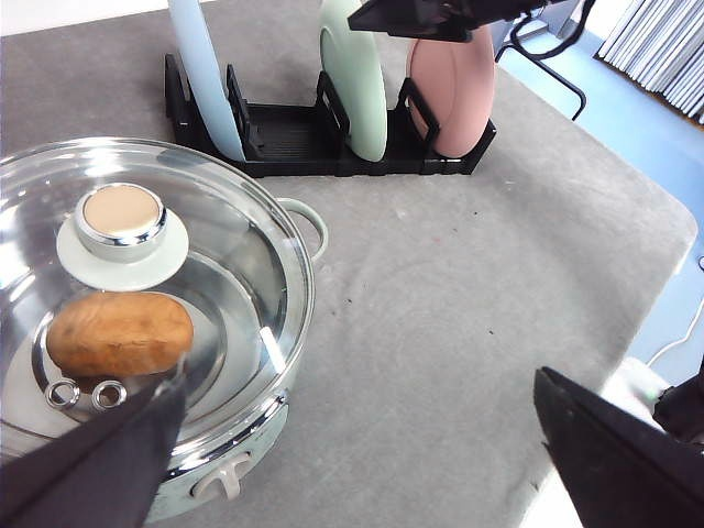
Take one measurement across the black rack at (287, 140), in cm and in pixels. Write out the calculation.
True span ≈ 11.5 cm
Edge pixels: (322, 174), (331, 81)
Span in the image = √((331 - 322)² + (174 - 81)²) = 93 px
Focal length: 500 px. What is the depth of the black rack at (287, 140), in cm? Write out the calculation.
Depth = focal length × true span / span in the image = 500 × 11.5 / 93 = 61.8 cm
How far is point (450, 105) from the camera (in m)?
0.611
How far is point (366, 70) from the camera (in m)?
0.532
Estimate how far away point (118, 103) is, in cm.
61.2
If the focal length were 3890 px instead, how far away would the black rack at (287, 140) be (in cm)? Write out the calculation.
Depth = focal length × true span / span in the image = 3890 × 11.5 / 93 = 481.0 cm
